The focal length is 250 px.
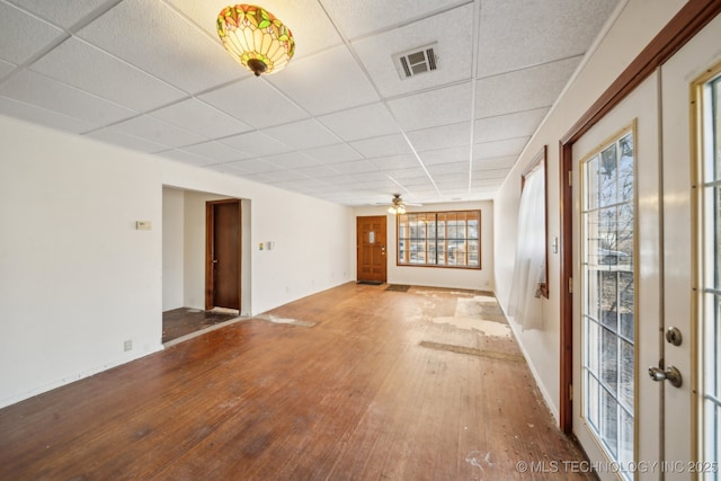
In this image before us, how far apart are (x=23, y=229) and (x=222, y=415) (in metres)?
2.44

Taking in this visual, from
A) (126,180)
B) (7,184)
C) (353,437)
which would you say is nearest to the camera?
(353,437)

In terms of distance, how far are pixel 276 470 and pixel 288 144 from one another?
2.83 metres

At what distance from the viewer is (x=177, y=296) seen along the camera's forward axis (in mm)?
5117

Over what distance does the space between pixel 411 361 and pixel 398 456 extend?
53.5 inches

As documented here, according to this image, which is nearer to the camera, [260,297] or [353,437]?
[353,437]

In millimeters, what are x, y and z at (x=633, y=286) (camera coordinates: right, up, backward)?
(1230, -208, -1128)

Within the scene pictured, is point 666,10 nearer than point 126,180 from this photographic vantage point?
Yes

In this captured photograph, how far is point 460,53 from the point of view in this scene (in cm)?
143

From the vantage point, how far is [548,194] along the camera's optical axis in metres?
2.14

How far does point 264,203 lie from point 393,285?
440 centimetres

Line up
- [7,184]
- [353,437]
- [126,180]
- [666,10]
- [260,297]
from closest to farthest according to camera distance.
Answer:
[666,10] < [353,437] < [7,184] < [126,180] < [260,297]

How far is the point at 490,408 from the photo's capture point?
214 cm

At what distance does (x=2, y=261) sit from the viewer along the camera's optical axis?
7.06 ft

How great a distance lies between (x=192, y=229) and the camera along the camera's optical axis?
5086 mm

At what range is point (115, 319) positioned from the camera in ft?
9.37

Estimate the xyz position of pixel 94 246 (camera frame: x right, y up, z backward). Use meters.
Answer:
(-2.86, -0.06, -2.69)

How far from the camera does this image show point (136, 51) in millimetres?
1426

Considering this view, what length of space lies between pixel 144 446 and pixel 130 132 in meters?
2.75

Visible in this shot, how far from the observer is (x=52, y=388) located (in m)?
2.40

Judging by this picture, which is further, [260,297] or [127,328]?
[260,297]

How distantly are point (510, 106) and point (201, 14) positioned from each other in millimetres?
2129

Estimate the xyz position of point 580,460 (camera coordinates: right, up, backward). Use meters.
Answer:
(1.42, -1.41, -1.61)
